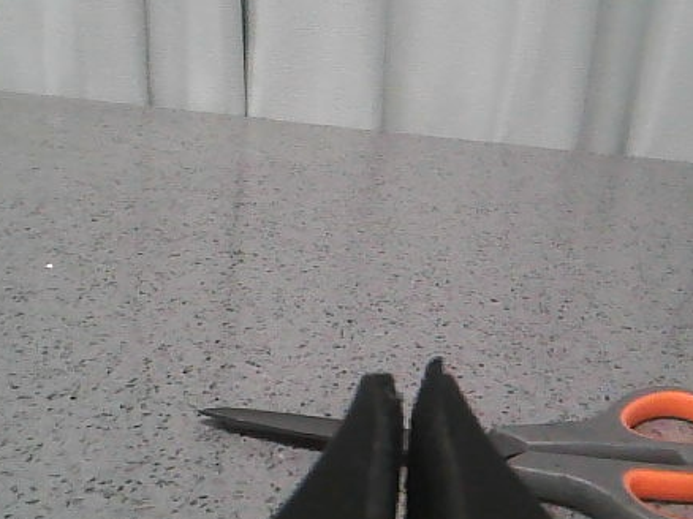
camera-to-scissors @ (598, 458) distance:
0.252 metres.
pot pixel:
Not found.
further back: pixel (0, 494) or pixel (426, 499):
Pixel (0, 494).
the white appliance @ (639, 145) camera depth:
Not in the image.
